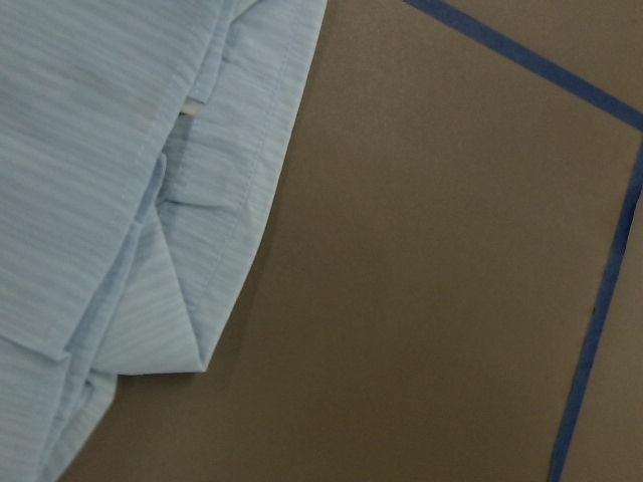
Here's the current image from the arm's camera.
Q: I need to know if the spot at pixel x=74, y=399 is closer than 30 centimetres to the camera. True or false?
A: True
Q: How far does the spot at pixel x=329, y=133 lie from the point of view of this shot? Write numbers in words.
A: Twenty-one centimetres
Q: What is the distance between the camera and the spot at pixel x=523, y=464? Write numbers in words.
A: Twenty-four centimetres
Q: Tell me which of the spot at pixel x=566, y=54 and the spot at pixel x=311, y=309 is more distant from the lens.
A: The spot at pixel x=566, y=54
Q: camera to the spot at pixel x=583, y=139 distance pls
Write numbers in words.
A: Twenty-five centimetres
